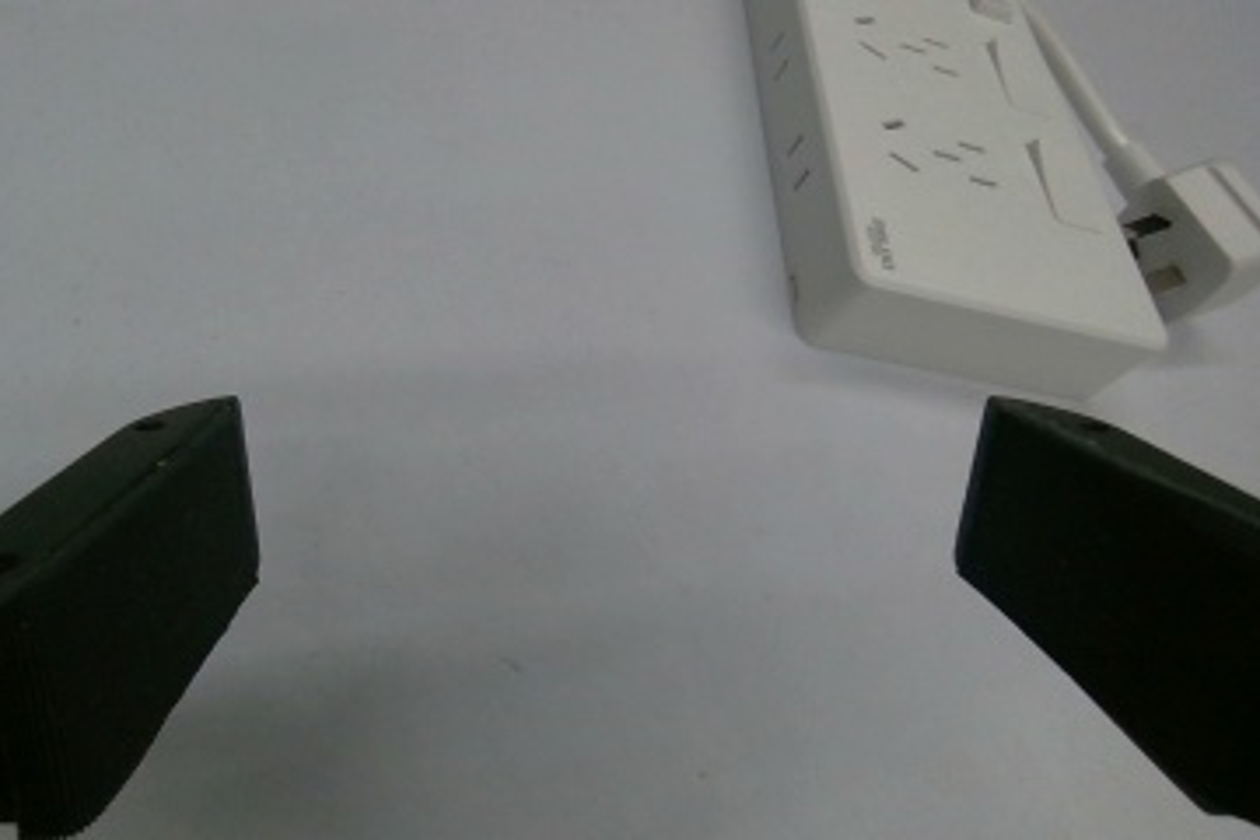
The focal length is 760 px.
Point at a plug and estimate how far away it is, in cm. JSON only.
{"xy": [1209, 236], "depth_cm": 19.9}
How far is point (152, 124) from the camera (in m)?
0.16
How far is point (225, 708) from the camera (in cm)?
11.6
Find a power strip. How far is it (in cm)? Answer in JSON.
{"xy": [967, 274], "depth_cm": 17.4}
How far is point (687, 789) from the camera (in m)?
0.13
